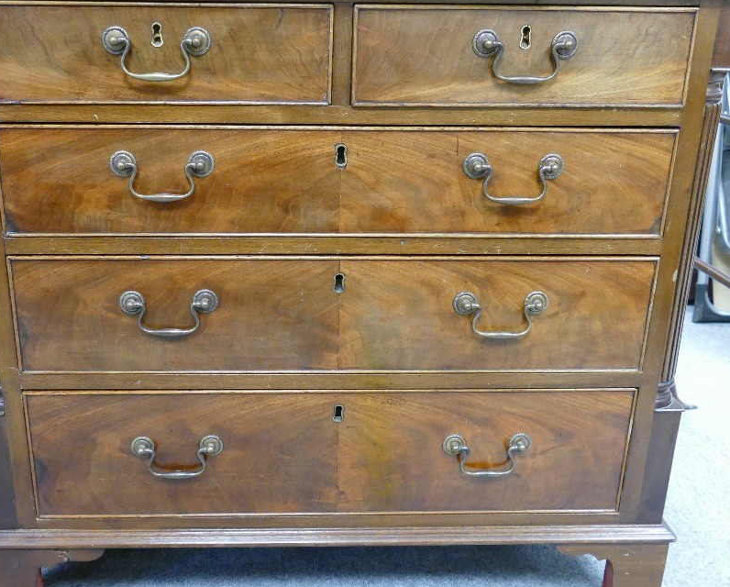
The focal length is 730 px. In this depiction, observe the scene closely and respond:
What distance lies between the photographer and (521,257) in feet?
3.35

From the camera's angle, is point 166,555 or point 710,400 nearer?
point 166,555

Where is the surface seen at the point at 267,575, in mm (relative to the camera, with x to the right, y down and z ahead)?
(-167, 482, 1251)

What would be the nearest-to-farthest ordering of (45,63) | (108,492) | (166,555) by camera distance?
1. (45,63)
2. (108,492)
3. (166,555)

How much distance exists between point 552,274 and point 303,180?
368 millimetres

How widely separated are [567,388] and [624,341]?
0.34 ft

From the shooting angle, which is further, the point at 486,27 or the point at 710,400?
the point at 710,400

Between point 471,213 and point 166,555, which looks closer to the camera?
point 471,213

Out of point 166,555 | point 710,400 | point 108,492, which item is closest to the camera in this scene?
point 108,492

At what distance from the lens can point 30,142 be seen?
917 millimetres

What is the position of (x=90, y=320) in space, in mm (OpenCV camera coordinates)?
(-379, 37, 996)

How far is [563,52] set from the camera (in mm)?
933

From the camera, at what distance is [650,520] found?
46.0 inches

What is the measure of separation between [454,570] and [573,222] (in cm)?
65

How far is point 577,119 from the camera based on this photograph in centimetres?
97

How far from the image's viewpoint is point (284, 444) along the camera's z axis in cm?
108

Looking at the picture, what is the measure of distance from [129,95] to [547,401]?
28.2 inches

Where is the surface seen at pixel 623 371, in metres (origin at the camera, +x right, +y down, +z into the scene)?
(0.37, 0.11, 1.08)

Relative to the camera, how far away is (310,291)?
1.01 m

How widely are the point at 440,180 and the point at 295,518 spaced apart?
56cm

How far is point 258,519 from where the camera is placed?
1.12m

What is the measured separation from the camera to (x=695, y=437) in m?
1.72

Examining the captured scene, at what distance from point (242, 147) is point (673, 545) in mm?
1051
